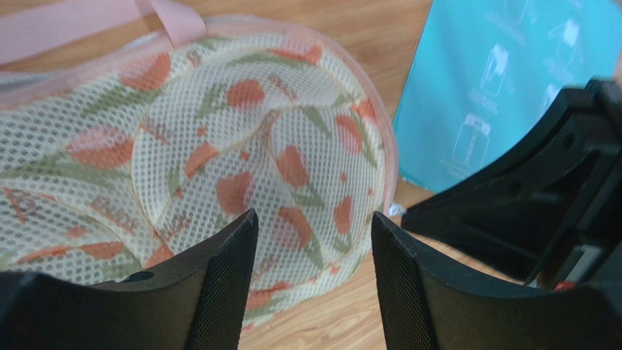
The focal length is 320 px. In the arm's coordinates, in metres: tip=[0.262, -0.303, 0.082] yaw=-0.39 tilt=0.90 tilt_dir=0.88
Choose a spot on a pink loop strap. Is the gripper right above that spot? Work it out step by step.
Pink loop strap: at (40, 29)
Spot straight below the gripper: (294, 210)
Error right in the picture ≈ -0.130 m
Error up in the picture ≈ 0.095 m
Picture right, in the arm's axes = (cos(yaw), sin(yaw)) = (cos(-0.39), sin(-0.39)) = (0.925, -0.380)
Picture up, in the arm's axes = (-sin(yaw), cos(yaw)) = (0.380, 0.925)
Move = error right · picture right + error up · picture up = -0.130 · (0.925, -0.380) + 0.095 · (0.380, 0.925) = (-0.084, 0.137) m
Target = tip + move = (0.262, -0.303) + (-0.084, 0.137) = (0.178, -0.166) m
Length of the move = √((-0.084)² + 0.137²) = 0.161 m
Lined up (within 0.02 m)? 0.161 ≥ 0.02, so no
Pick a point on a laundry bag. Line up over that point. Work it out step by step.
Laundry bag: at (221, 120)
Spot straight below the gripper: (294, 210)
Error right in the picture ≈ -0.039 m
Error up in the picture ≈ 0.049 m
Picture right, in the arm's axes = (cos(yaw), sin(yaw)) = (cos(-0.39), sin(-0.39)) = (0.925, -0.380)
Picture up, in the arm's axes = (-sin(yaw), cos(yaw)) = (0.380, 0.925)
Move = error right · picture right + error up · picture up = -0.039 · (0.925, -0.380) + 0.049 · (0.380, 0.925) = (-0.017, 0.060) m
Target = tip + move = (0.262, -0.303) + (-0.017, 0.060) = (0.245, -0.243) m
Length of the move = √((-0.017)² + 0.060²) = 0.062 m
Lined up already (within 0.02 m)? 0.062 ≥ 0.02, so no
